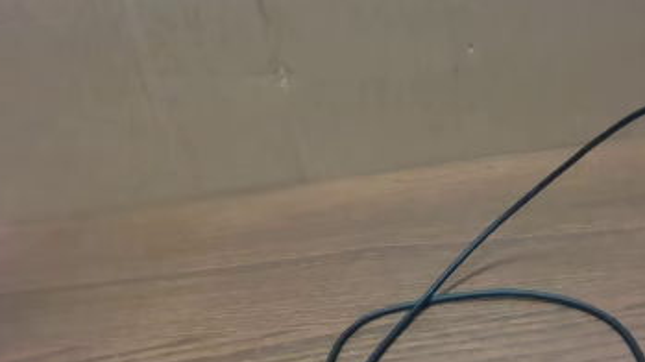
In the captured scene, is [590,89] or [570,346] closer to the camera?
[570,346]

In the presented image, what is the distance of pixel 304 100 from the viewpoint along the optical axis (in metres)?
0.63

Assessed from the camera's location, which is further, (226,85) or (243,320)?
(226,85)

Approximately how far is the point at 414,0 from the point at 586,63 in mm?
173

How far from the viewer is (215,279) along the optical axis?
20.24 inches

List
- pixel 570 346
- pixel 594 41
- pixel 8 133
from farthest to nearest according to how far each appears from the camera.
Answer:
pixel 8 133, pixel 594 41, pixel 570 346

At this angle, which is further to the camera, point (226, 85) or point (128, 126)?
point (128, 126)

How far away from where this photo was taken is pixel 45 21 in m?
0.64

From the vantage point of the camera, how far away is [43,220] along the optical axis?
0.74 meters

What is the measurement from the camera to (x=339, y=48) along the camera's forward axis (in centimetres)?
59.7

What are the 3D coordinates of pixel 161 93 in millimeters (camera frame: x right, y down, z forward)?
(-171, -94, 652)

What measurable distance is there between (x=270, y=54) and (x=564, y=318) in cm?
38.4

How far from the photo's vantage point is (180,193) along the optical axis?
2.290 ft

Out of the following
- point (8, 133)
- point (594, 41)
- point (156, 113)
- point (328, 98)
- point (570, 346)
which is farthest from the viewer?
point (8, 133)

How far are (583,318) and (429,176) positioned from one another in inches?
10.18

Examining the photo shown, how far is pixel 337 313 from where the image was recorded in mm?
429

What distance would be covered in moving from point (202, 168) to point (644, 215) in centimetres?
44.7

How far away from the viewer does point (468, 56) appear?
575 mm

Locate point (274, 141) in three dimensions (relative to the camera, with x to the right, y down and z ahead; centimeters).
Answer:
(-5.0, -4.2, 65.0)

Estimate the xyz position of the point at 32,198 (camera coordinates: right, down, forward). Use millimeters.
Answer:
(-350, 22, 739)

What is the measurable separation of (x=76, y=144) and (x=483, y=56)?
45.9 centimetres

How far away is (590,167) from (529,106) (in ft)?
0.28

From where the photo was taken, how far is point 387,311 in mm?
416
